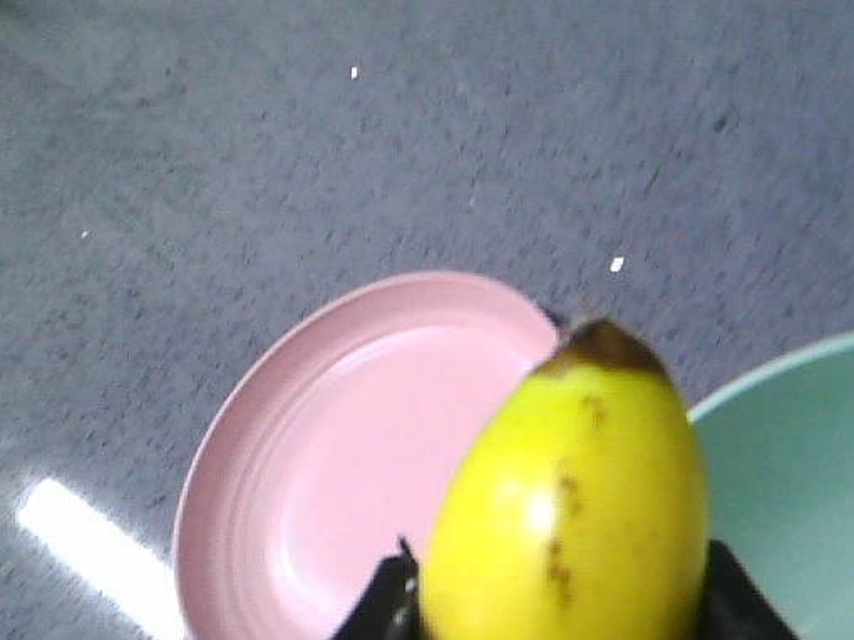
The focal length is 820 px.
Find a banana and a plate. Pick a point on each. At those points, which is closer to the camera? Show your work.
Banana: pixel (561, 582), depth ≈ 8.7 cm
Plate: pixel (334, 448), depth ≈ 38.9 cm
Compare the depths: 8.7 < 38.9
Answer: banana
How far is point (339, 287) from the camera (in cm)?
45.1
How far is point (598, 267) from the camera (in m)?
0.39
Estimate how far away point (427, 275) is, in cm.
38.6
